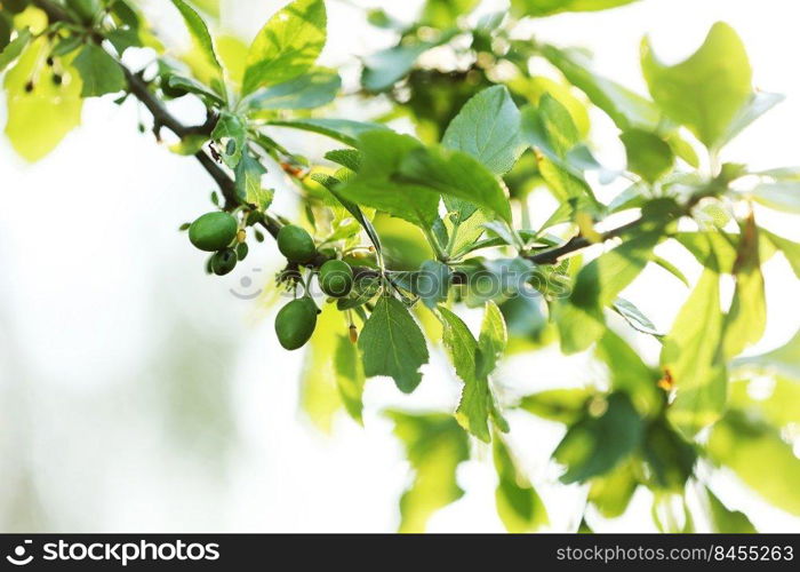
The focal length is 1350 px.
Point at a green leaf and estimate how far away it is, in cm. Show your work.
Location: (697, 358)
Opposite edges: (692, 435), (706, 268)
Span in the image = √((706 − 692)² + (435 − 268)²) = 168 px
Physical span ≈ 5.3 cm
Depth = focal length × physical span / span in the image = 1350 × 5.3 / 168 = 42.6 cm
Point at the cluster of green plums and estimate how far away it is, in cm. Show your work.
Location: (294, 252)
Opposite edges: (197, 219), (343, 296)
Span in the image = √((343 − 197)² + (296 − 219)²) = 165 px
Physical span ≈ 5.7 cm
Depth = focal length × physical span / span in the image = 1350 × 5.7 / 165 = 46.6 cm
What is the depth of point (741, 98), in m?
0.405
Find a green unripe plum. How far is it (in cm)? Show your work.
Location: (296, 323)
Opposite edges: (285, 348), (308, 298)
Span in the image = √((308 − 285)² + (348 − 298)²) = 55 px
Physical span ≈ 1.9 cm
Depth = focal length × physical span / span in the image = 1350 × 1.9 / 55 = 46.6 cm
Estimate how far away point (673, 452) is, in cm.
56.3
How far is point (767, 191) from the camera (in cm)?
39.7
